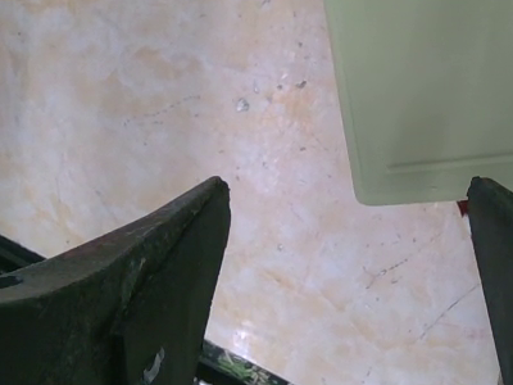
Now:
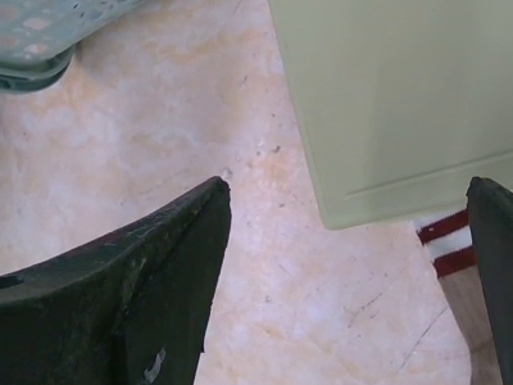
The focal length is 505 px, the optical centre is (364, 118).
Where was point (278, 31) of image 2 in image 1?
out of view
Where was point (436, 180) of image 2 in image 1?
[505, 166]
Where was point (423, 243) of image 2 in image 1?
[463, 212]
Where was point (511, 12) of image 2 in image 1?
out of view
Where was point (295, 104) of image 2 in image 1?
[333, 47]
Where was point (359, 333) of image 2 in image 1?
[378, 296]
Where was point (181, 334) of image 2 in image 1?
on the gripper
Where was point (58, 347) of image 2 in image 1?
on the gripper
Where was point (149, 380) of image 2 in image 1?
on the gripper
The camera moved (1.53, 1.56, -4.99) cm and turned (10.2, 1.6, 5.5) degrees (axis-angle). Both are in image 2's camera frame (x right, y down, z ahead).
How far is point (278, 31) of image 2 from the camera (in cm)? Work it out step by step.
In image 1: out of view, so can't triangulate
Depth: about 24.8 cm
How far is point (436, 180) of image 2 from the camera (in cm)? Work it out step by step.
In image 1: (505, 166)
Lens distortion: small
With the camera's turn undone = (505, 166) rotated by (-10.2, -1.6, -5.5) degrees = (502, 245)
Disparity in x = 502 - 436 = 66 px
Pixels from centre = 502 - 364 = 138 px
Depth = (focal length * move right - pixels from centre * move ahead) / disparity = (505 * 1.53 - 138 * (-4.99)) / 66 = (772.65 - (-688.62)) / 66 = 1461.27 / 66 = 22.1 cm
